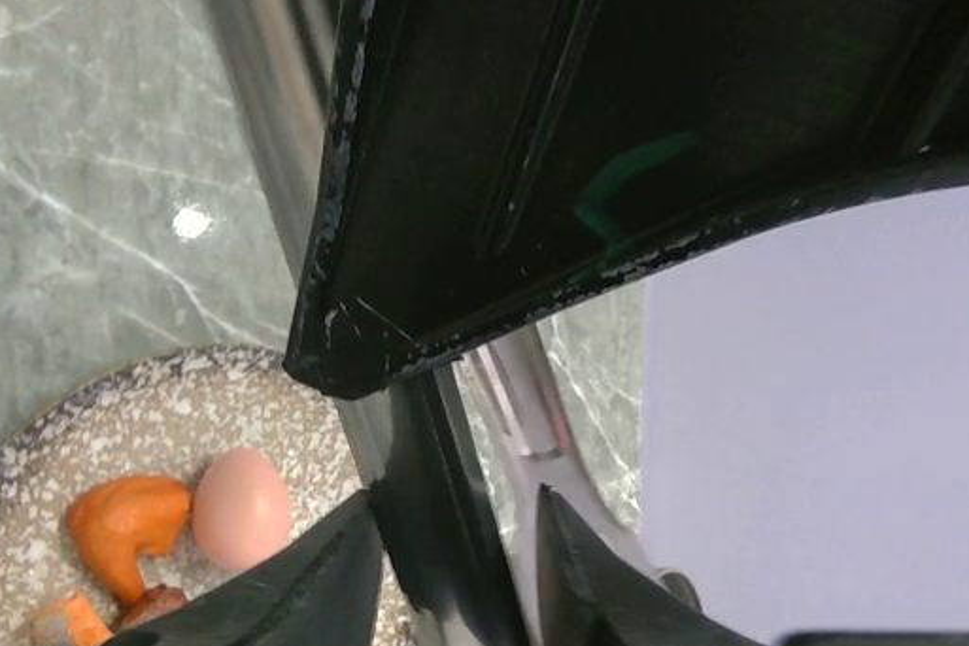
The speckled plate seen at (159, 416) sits 25.6 centimetres from the gripper's fingertips.
